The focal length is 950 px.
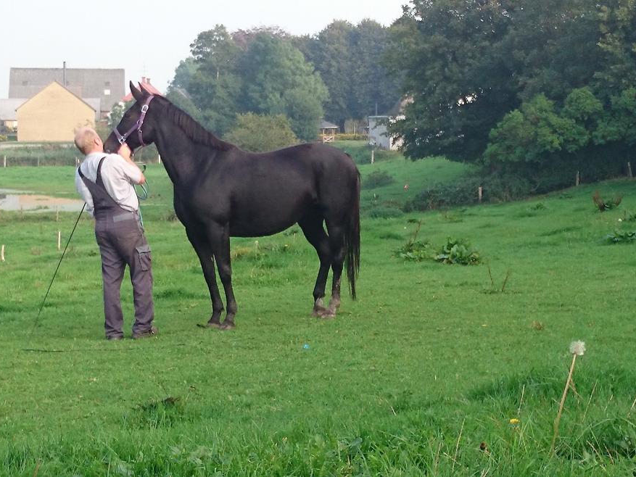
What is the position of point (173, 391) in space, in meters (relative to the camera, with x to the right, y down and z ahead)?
(-1.12, 1.19, 7.38)

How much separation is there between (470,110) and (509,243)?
25707 millimetres

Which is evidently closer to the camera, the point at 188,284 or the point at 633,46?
the point at 188,284

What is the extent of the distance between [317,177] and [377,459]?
699 centimetres

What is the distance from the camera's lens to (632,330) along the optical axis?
30.1 feet

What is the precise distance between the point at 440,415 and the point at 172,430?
1.63 m

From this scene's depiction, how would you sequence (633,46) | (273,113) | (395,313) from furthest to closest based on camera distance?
(273,113) > (633,46) > (395,313)

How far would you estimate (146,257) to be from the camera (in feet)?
34.1

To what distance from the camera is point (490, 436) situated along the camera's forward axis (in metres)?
4.81

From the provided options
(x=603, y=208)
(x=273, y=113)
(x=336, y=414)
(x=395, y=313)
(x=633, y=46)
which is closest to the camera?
(x=336, y=414)

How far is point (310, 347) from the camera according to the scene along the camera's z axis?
9143 millimetres

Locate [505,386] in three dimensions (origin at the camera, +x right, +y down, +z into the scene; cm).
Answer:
(126, 99, 641)

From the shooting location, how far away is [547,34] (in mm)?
42177

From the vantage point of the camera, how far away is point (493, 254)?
58.6ft

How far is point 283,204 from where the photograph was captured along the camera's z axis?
36.6 ft

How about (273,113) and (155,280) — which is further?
(273,113)

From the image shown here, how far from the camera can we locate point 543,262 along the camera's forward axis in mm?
16038

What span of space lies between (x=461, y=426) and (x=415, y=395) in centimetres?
168

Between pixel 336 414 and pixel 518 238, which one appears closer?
pixel 336 414

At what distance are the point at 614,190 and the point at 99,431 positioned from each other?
31.3 m

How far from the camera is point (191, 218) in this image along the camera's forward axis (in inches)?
432

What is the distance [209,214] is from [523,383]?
5366 mm

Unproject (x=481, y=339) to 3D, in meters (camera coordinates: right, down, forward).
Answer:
(1.57, 0.97, 9.15)
